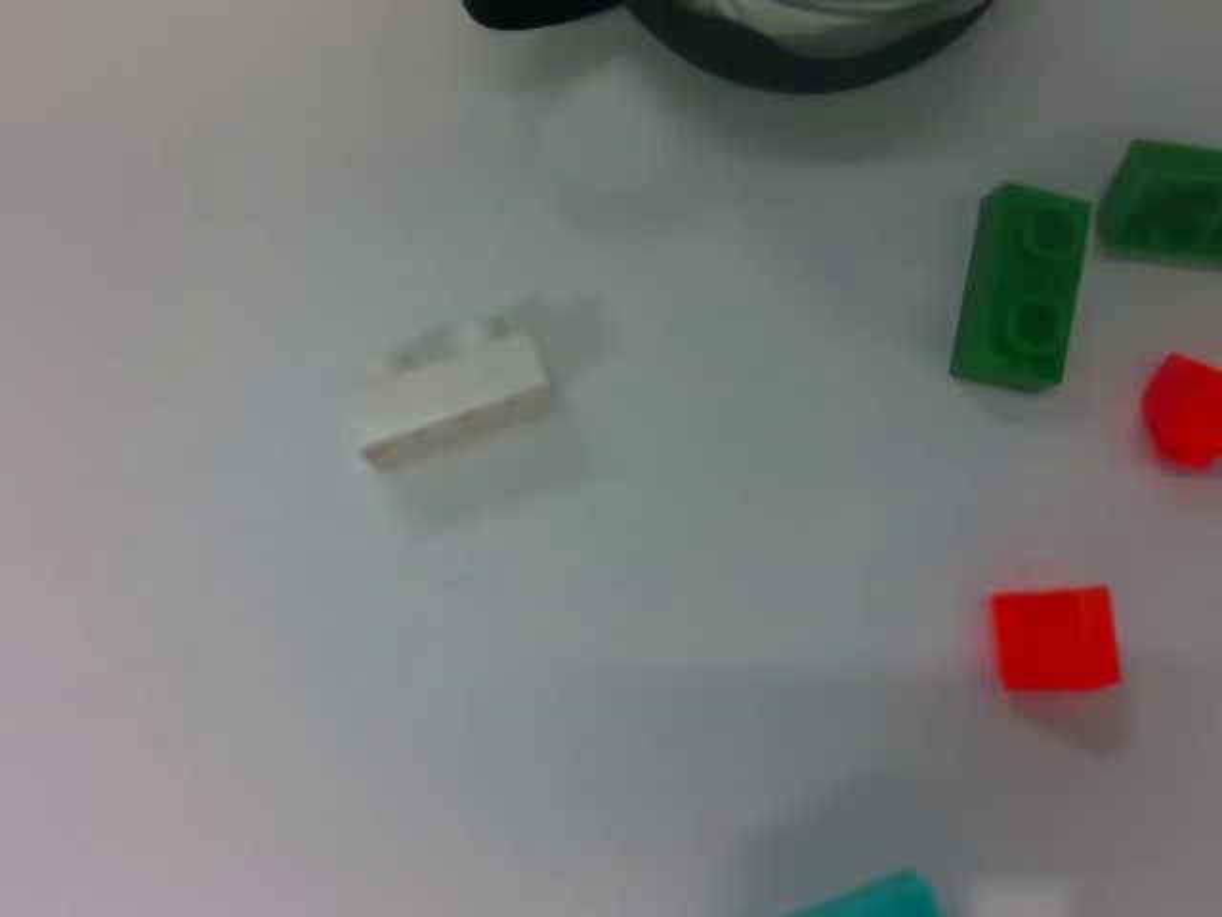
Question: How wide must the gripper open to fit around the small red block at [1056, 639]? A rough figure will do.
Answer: 20 millimeters

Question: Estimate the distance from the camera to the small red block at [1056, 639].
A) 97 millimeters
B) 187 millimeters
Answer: B

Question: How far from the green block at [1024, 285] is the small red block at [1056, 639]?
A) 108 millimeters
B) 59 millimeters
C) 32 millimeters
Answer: B

